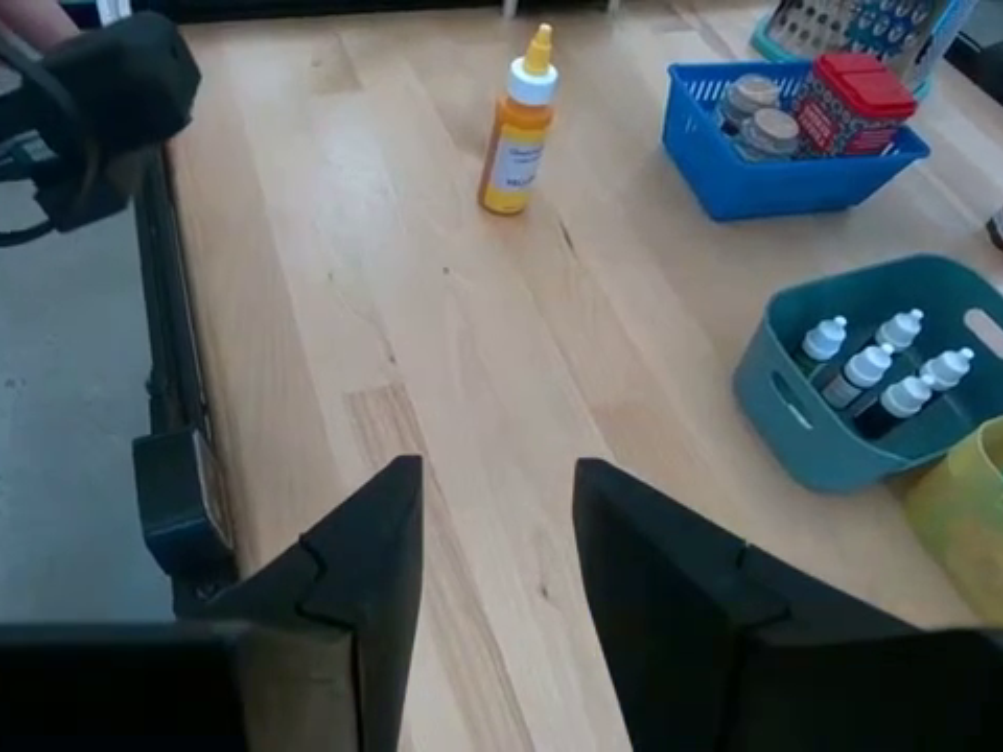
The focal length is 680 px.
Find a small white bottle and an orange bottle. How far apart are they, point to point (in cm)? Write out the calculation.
Small white bottle: pixel (859, 374), depth ≈ 36.5 cm
Orange bottle: pixel (521, 126), depth ≈ 39.7 cm
Gap in the image plane ≈ 23.1 cm
Depth gap = 39.7 − 36.5 = 3.2 cm
Total distance = √(gap in the image plane² + depth gap²) = √(23.1² + 3.2²) = 23.3 cm
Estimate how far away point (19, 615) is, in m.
1.04
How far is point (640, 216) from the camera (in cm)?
46.8
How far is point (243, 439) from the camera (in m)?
0.34
